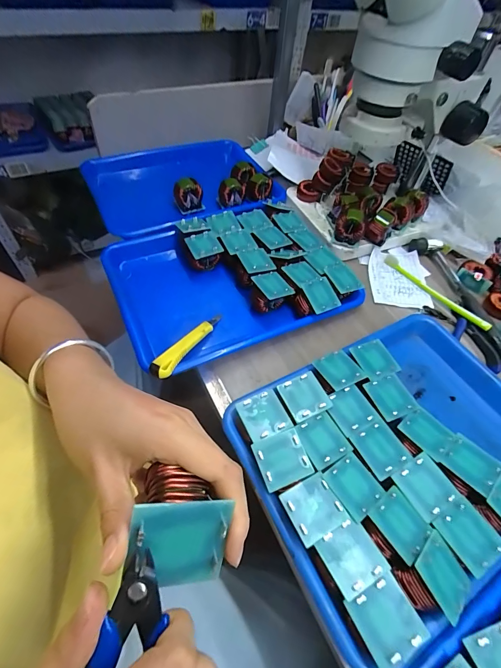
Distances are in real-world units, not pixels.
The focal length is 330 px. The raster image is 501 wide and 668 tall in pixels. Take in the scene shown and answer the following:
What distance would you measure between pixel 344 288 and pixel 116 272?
1.087 feet

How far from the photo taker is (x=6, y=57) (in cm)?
120.4

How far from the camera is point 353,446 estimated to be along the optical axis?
1.072ft

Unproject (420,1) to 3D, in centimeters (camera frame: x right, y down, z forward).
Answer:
(18.1, -35.6, 35.0)

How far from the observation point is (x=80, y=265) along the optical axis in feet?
5.006

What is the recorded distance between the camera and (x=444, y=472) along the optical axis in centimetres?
32.1

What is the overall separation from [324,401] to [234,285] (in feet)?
0.775

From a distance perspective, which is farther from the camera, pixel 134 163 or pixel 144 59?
pixel 144 59

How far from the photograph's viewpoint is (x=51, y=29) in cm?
97.7

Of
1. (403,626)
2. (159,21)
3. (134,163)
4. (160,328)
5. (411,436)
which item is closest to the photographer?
(403,626)

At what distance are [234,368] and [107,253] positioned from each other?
261 millimetres

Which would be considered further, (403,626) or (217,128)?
(217,128)

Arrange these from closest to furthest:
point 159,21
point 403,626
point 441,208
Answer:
1. point 403,626
2. point 441,208
3. point 159,21

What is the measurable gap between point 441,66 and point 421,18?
7.1 cm

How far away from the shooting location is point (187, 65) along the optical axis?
43.93 inches

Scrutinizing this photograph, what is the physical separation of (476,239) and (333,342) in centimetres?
33.7

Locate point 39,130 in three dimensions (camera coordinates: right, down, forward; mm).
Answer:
(-801, -773, 1241)

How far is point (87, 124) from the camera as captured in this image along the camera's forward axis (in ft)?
4.092

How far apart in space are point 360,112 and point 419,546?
53.3cm

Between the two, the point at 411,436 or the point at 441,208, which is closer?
the point at 411,436

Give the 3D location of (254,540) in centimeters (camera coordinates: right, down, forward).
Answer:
(0.6, 29.7, 47.1)

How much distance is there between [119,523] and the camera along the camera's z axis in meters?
0.144

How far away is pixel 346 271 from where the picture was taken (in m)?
0.475
